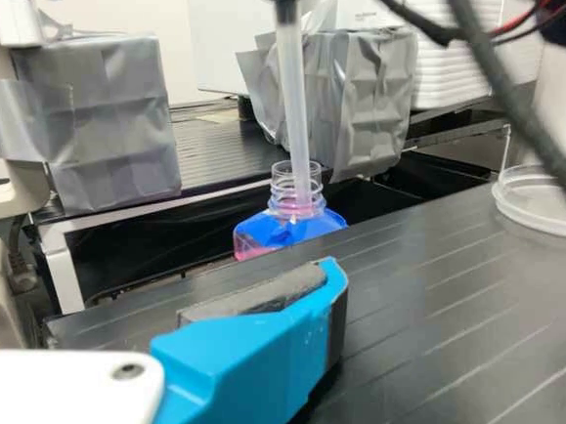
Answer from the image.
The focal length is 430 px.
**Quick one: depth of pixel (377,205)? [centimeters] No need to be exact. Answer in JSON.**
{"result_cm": 74}

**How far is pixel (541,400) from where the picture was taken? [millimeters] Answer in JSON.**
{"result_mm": 141}

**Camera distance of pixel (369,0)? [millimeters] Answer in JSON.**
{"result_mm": 366}

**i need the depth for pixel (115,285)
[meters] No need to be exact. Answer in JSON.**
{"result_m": 0.44}

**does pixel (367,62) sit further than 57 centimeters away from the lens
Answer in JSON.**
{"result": false}

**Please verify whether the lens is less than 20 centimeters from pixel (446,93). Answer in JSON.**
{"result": false}

